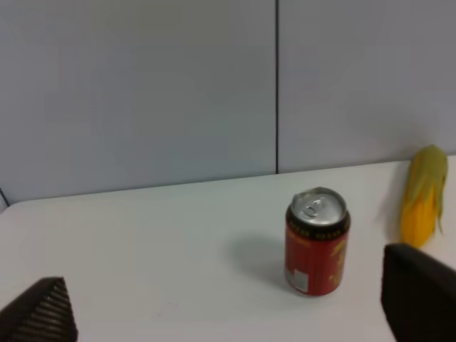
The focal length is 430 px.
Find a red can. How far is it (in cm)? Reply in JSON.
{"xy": [317, 243], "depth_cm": 40.3}
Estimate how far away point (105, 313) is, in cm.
45.7
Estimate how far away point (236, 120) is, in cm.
57.1
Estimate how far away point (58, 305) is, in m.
0.102
